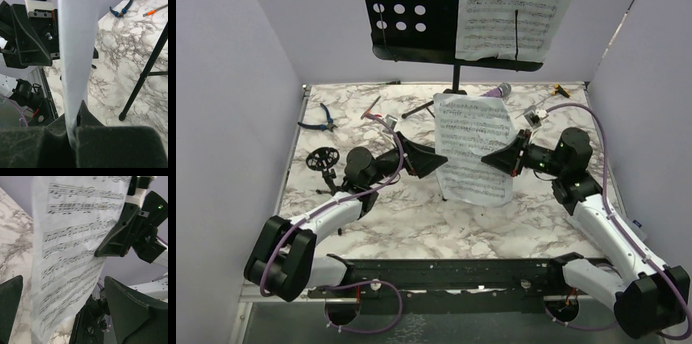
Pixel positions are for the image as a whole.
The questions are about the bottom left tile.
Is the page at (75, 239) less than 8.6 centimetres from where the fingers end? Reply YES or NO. YES
